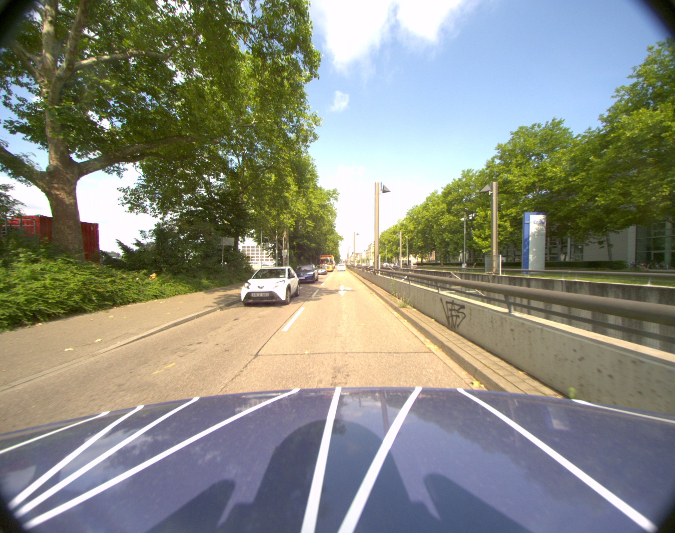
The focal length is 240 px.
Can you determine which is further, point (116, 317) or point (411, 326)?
point (116, 317)

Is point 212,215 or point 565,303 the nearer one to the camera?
point 565,303

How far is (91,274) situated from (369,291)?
11.6 metres

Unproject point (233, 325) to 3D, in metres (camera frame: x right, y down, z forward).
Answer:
(-2.99, 1.60, 6.73)

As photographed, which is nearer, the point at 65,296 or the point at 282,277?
the point at 65,296

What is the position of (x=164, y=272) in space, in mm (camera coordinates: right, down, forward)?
(-8355, 135, 11348)

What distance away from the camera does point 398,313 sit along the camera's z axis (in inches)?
286

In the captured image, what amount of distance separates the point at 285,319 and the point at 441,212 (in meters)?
41.3

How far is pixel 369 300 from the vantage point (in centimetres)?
1069

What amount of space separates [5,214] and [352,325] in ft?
30.1

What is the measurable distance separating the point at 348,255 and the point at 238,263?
51650mm

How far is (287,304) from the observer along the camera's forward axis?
9.02 m

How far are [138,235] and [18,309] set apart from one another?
19.8 feet

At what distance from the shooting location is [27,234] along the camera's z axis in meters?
12.5

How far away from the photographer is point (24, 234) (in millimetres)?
12518

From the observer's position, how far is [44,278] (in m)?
6.29

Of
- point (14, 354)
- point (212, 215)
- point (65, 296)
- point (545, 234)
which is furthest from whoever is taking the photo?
point (545, 234)

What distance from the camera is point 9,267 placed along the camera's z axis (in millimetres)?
6171

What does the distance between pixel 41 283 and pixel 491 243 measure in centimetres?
3274

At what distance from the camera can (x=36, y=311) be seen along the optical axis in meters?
5.80

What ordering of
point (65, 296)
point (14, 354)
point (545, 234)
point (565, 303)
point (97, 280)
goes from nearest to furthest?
1. point (14, 354)
2. point (65, 296)
3. point (97, 280)
4. point (565, 303)
5. point (545, 234)

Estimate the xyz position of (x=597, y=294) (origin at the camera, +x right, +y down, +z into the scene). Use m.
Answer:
(10.02, 0.98, 9.19)

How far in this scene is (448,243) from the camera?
42.2 metres
